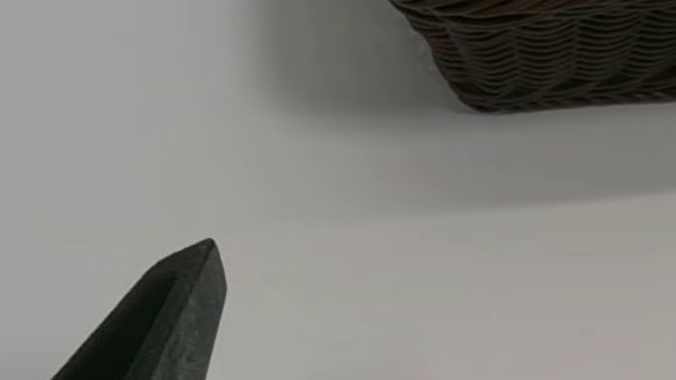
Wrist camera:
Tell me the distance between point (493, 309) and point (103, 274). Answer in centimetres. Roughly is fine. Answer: Roughly 16 centimetres
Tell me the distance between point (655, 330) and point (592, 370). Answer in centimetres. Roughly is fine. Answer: Roughly 3 centimetres
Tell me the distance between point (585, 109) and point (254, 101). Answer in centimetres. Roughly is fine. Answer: Roughly 15 centimetres
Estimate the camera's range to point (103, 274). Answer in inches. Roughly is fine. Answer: Roughly 14 inches
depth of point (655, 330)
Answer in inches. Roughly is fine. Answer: Roughly 12 inches
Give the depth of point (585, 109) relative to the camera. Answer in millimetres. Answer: Roughly 366 millimetres
